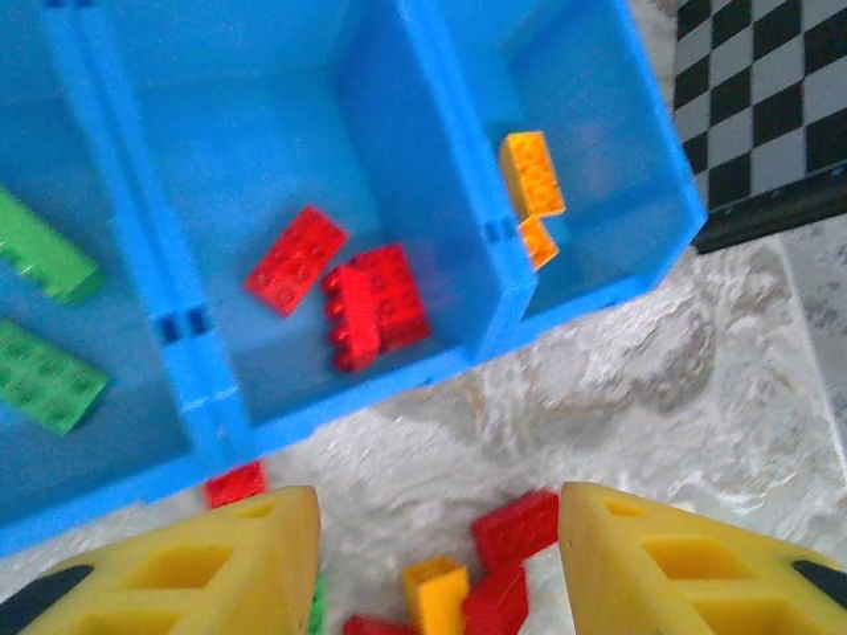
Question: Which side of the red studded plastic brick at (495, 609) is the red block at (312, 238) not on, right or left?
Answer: right

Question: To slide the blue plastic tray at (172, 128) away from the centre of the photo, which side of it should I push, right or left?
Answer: right

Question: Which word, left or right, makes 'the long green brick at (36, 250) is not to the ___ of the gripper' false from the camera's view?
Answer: left

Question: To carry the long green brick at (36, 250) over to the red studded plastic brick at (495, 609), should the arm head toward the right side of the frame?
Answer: yes

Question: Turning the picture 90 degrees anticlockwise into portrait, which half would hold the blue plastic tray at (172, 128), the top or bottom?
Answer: bottom

